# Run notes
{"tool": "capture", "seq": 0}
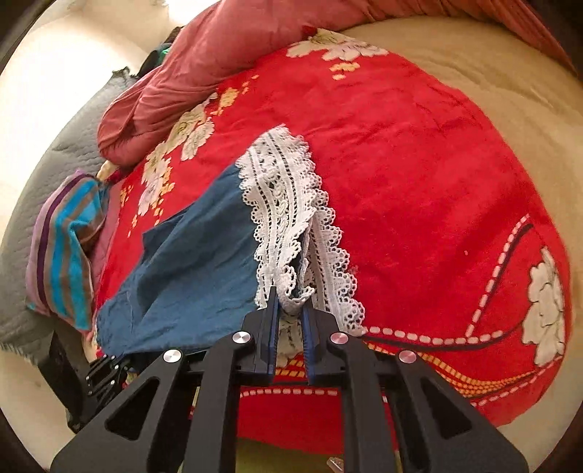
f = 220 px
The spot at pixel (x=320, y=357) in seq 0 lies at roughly 7.2 cm from the camera.
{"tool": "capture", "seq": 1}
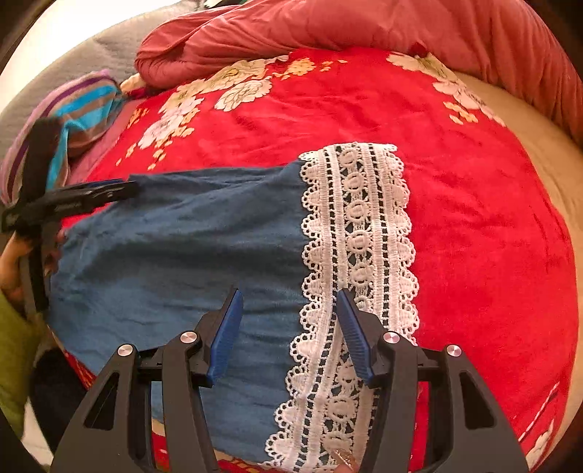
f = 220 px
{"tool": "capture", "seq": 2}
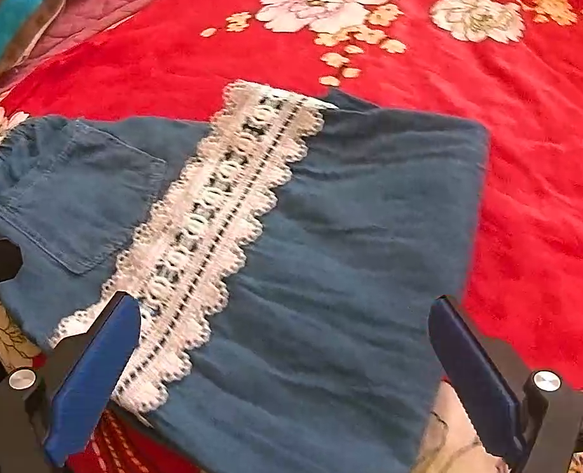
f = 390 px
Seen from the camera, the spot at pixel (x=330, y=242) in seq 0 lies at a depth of 16.0 cm.
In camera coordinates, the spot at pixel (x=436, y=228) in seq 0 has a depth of 12.1 cm.
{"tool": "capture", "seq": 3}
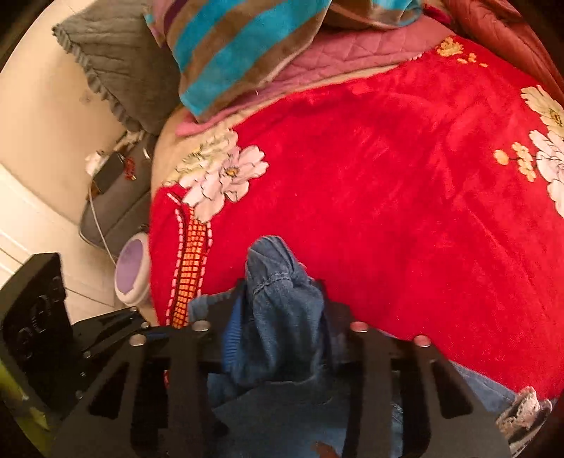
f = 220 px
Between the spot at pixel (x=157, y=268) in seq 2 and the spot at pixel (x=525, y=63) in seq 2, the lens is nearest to the spot at pixel (x=157, y=268) in seq 2.
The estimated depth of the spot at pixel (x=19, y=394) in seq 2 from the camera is 6.4 cm.
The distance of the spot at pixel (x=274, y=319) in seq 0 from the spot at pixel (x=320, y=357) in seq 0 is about 2.7 cm.
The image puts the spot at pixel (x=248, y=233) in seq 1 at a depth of 14.6 cm.
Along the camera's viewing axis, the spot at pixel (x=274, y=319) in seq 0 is 9.0 cm out.
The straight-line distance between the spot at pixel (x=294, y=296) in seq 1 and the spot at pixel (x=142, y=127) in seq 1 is 58.5 cm.
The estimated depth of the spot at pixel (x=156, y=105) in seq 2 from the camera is 32.6 cm.
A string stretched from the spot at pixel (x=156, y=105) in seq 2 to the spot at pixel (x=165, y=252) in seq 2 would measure 18.8 cm.
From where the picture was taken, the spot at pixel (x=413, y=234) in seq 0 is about 12.9 cm away.
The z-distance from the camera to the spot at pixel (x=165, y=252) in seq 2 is 19.9 cm.
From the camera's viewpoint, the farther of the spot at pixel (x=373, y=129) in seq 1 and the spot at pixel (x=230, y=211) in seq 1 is the spot at pixel (x=373, y=129) in seq 1.
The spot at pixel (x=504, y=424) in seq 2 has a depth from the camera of 6.9 cm.
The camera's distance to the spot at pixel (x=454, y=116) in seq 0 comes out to 13.3 cm.
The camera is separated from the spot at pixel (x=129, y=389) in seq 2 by 15.2 cm.
